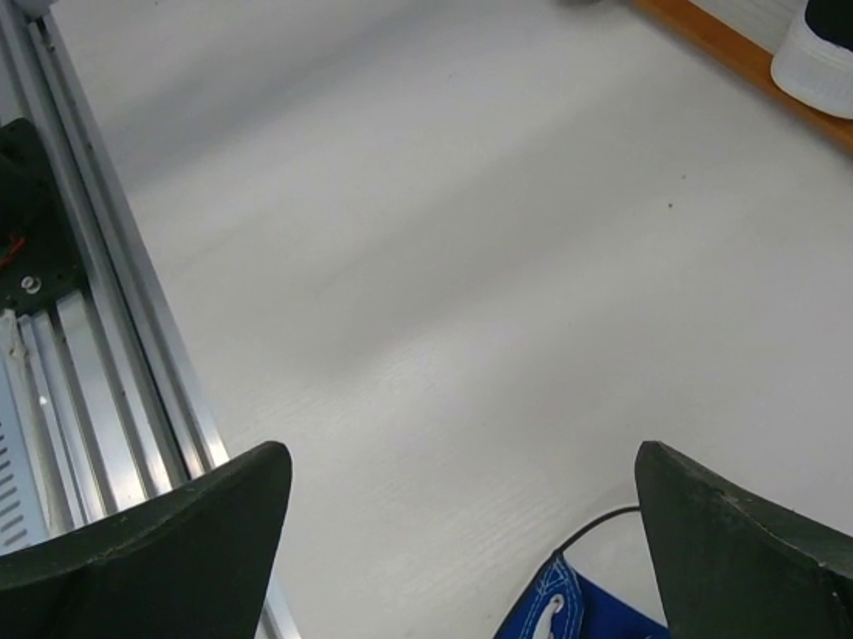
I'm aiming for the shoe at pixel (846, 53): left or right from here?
Right
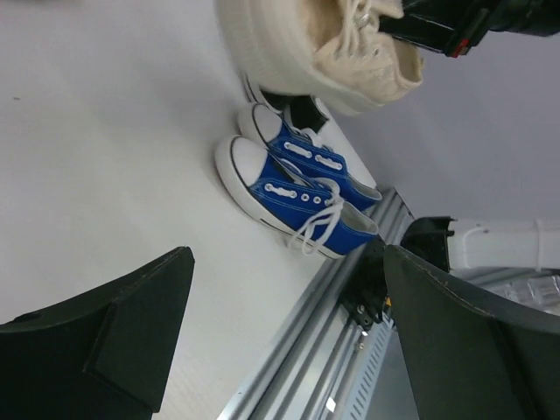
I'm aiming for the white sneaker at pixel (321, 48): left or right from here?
Right
